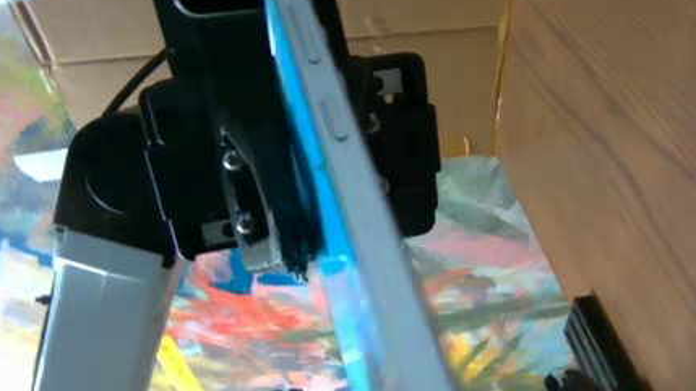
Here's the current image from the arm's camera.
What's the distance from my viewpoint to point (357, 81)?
17.1 cm
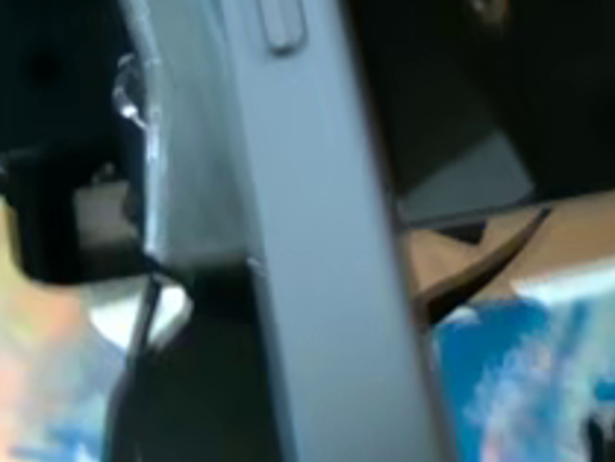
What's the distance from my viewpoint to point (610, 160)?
13.4 cm
